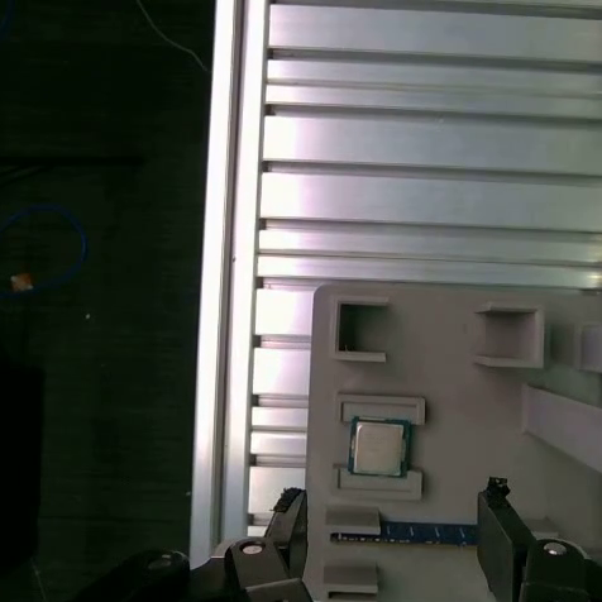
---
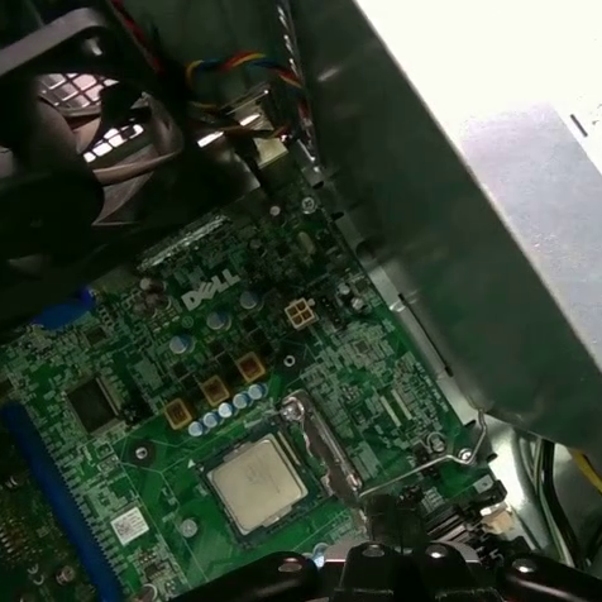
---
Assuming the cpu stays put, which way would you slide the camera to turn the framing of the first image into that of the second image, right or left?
right
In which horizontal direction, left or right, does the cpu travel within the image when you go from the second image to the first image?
right
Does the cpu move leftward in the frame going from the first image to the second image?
yes
